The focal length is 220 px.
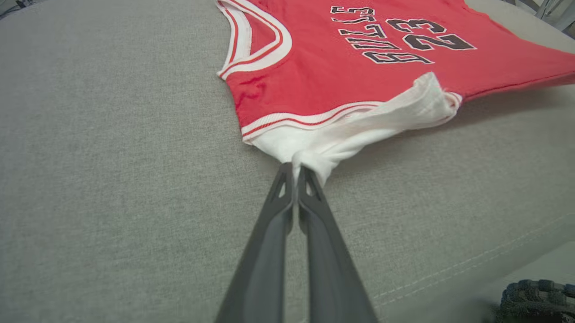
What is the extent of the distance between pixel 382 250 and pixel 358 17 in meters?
0.30

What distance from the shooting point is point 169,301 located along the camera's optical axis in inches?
4.87

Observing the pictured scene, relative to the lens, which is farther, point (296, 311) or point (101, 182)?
point (101, 182)

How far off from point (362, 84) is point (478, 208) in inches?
5.64

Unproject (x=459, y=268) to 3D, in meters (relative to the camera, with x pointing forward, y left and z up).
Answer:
(0.153, -0.123, -0.083)

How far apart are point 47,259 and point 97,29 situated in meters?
0.25

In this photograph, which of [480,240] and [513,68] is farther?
[513,68]

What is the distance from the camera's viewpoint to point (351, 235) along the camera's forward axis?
15.3cm

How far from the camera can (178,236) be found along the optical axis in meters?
0.14

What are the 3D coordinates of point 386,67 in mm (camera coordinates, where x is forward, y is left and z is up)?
(229, -102, 90)

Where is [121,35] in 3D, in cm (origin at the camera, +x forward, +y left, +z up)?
(23.7, 18.6, 13.1)

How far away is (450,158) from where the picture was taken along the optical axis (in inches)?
7.51

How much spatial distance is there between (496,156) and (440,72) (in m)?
0.10

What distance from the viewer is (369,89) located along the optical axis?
0.20 metres

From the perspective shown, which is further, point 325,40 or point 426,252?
point 325,40

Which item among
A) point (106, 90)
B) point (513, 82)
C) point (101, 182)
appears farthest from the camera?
point (513, 82)

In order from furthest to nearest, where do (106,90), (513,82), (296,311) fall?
(513,82), (106,90), (296,311)

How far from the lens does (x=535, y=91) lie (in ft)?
0.83

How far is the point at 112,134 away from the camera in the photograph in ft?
0.55

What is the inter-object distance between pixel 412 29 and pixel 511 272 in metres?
0.29

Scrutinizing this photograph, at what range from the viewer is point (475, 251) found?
15.9 centimetres

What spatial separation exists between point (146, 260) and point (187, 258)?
25mm

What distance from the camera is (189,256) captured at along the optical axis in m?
0.14
